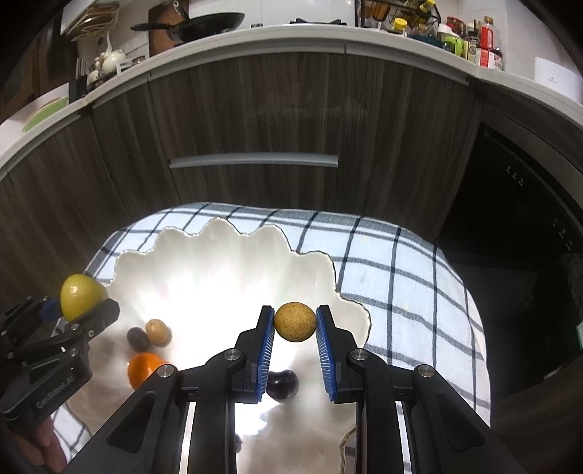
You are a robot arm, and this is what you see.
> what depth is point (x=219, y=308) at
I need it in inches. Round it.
Approx. 9 inches.
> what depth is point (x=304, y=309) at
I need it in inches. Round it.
Approx. 4 inches.
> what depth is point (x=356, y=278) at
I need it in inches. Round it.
Approx. 10 inches.
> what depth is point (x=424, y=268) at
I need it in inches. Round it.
Approx. 10 inches.
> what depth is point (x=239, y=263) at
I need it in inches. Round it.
Approx. 9 inches.
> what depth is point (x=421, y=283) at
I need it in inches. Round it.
Approx. 10 inches.
